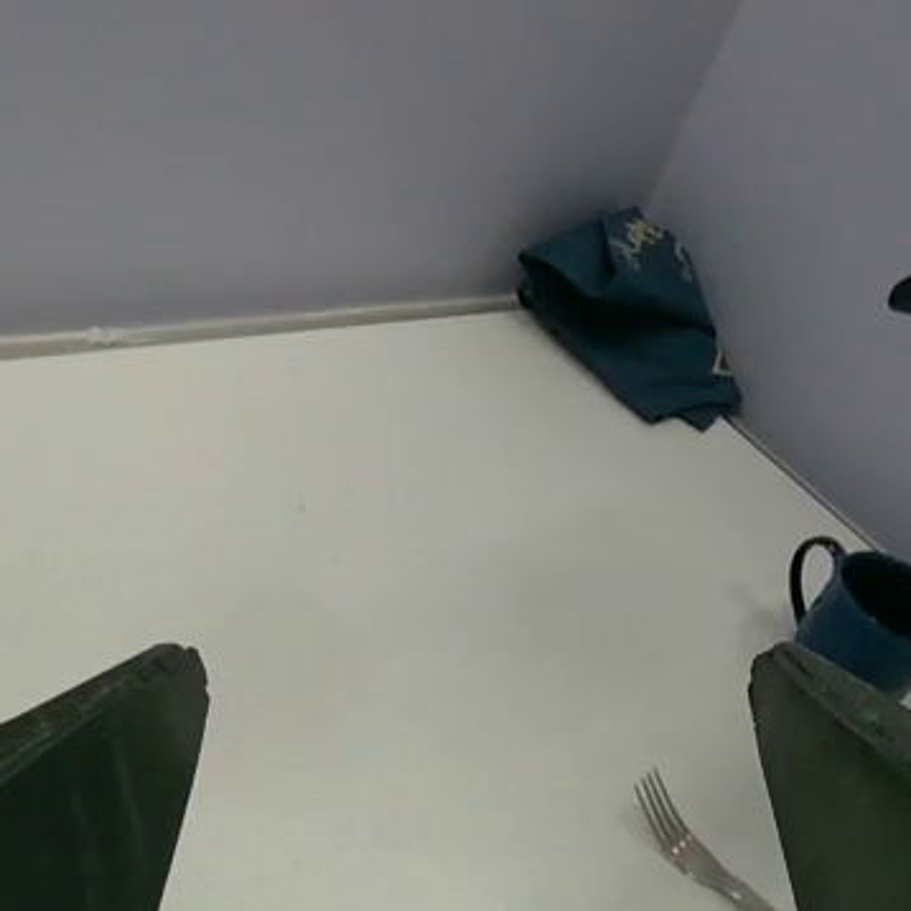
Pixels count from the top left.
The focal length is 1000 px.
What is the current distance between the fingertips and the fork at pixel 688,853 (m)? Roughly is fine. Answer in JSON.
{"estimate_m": 0.44}
